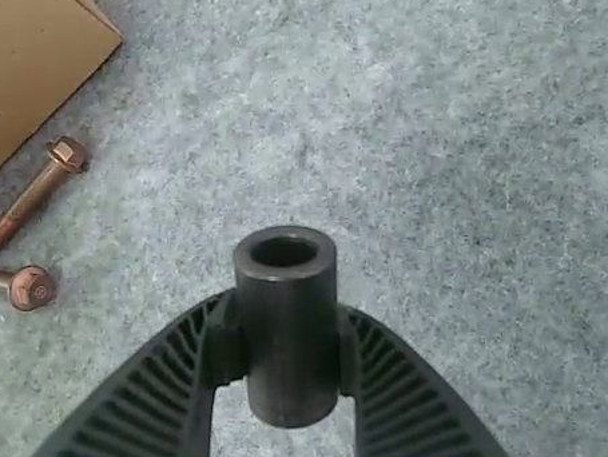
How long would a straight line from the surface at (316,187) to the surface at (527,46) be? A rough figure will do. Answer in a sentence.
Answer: The surface at (316,187) and the surface at (527,46) sit about 98 mm from each other.
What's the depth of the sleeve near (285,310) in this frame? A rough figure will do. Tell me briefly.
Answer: The scene depth at the sleeve near (285,310) is 112 mm.
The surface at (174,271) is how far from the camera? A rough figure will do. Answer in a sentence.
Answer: The camera sees the surface at (174,271) at a depth of 261 mm.
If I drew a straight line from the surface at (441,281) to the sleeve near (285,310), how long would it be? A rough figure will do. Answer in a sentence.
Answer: Going straight from the surface at (441,281) to the sleeve near (285,310) covers 118 mm.
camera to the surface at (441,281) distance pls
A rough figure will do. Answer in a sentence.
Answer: The surface at (441,281) has a depth from the camera of 217 mm.
